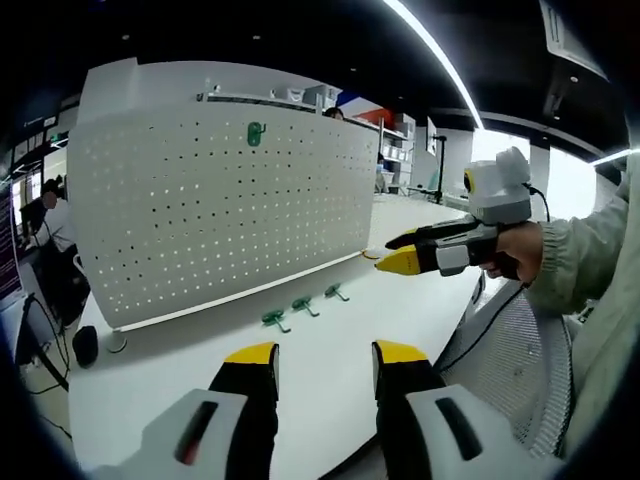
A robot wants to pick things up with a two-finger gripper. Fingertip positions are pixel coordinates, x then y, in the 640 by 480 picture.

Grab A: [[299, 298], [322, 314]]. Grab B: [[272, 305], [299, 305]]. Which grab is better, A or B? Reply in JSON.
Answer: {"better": "A", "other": "finger_hits_object"}

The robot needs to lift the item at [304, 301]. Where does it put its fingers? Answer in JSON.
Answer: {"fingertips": [[281, 304], [323, 307]]}

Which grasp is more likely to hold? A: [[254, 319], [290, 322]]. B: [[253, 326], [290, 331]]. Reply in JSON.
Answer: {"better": "A", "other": "slips"}

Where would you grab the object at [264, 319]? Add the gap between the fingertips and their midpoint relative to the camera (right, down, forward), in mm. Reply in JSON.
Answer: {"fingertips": [[258, 319], [285, 321]], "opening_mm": 49, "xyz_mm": [-89, 133, 346]}

